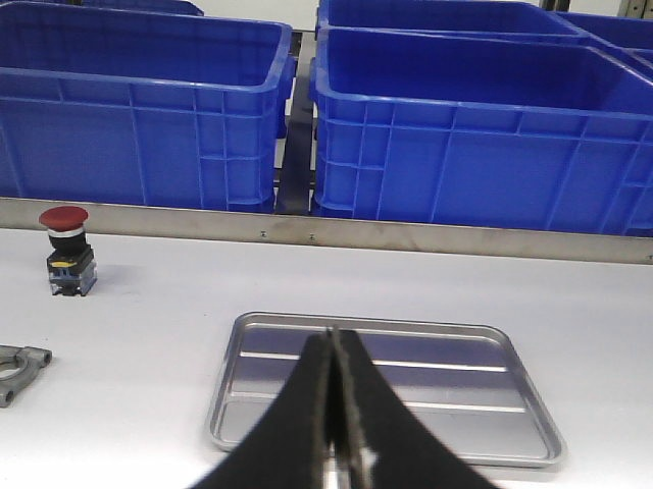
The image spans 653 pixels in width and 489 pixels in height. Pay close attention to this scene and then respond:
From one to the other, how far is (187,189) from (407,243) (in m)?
0.26

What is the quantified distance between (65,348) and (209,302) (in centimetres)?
12.3

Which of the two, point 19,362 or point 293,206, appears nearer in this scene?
point 19,362

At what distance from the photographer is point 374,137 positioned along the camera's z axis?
0.53 metres

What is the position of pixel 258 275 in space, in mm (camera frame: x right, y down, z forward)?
(-67, 44, 522)

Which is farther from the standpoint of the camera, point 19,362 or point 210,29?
point 210,29

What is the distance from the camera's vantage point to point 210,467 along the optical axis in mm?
311

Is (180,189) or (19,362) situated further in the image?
(180,189)

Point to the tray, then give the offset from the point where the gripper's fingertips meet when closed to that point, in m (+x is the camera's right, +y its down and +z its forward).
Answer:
(531, 409), offset (0.149, 0.097, 0.254)

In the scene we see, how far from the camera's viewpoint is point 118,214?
57.7 cm

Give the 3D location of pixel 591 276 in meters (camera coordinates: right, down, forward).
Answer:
(0.299, 0.049, 0.566)

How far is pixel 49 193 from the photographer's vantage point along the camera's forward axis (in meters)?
0.58

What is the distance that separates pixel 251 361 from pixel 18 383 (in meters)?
0.16

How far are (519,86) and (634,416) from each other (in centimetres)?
58.2

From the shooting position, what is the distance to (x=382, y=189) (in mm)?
571

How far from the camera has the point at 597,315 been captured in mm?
496

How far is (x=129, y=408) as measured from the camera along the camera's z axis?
350 mm

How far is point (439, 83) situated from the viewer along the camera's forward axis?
814 mm
